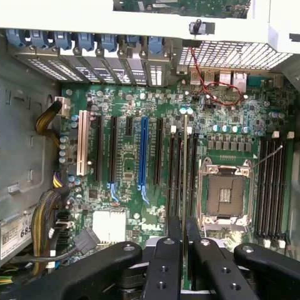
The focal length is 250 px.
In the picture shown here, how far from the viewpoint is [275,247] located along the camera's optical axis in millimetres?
325

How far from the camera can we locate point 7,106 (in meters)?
0.235

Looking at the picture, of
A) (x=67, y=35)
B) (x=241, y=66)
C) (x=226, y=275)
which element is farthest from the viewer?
(x=241, y=66)

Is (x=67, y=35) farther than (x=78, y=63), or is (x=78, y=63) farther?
(x=78, y=63)

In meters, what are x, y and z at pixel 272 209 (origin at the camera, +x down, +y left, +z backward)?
(0.082, -0.169, -0.330)

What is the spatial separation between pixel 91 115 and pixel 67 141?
49 mm

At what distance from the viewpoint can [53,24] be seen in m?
0.185

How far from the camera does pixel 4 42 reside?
0.224 meters

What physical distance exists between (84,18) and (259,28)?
13.1cm

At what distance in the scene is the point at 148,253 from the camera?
0.107 m

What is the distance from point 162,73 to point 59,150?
179mm

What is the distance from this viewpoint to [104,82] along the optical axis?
32.5 cm

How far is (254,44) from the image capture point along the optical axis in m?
0.222

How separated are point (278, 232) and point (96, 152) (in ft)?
0.897

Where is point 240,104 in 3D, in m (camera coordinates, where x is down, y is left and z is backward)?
(-0.062, -0.123, -0.329)

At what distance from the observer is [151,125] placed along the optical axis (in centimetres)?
33.3

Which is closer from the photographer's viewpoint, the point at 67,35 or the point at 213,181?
the point at 67,35
